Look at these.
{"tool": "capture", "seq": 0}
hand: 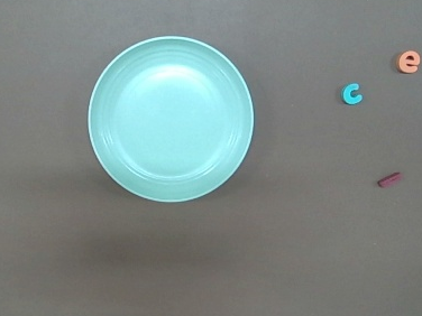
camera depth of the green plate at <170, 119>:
54.0 centimetres.
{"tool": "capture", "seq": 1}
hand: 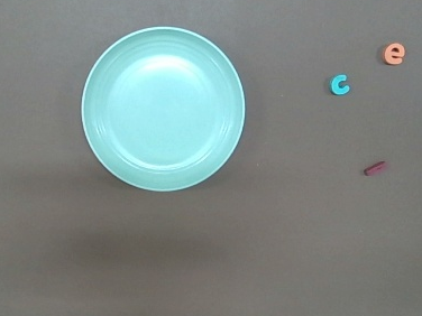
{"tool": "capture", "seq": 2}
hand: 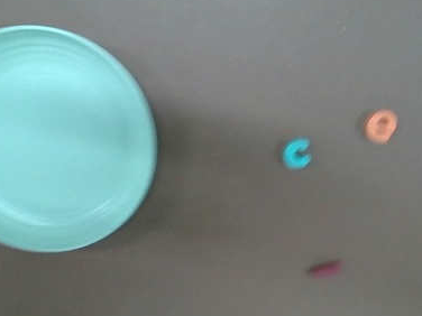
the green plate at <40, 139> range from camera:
37.5 centimetres.
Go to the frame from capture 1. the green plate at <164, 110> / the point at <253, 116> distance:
11.4 centimetres.
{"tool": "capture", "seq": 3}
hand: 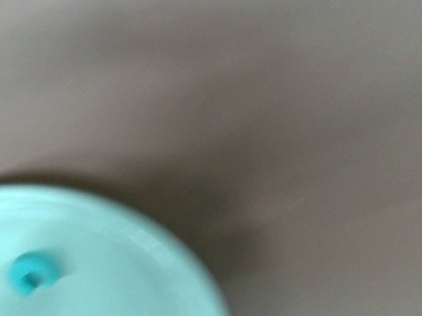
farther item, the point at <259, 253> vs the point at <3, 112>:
The point at <259, 253>.
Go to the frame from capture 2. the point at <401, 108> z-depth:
40.5 centimetres.
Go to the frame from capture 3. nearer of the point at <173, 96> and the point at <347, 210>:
The point at <173, 96>.
